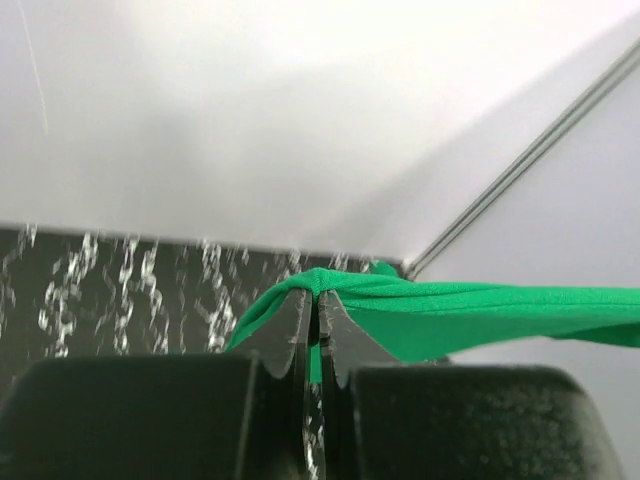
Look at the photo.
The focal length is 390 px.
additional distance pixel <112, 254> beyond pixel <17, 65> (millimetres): 243
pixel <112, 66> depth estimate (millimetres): 540
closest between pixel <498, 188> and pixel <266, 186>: pixel <266, 186>
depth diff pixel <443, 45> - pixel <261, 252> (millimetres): -280
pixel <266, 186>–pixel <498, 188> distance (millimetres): 606
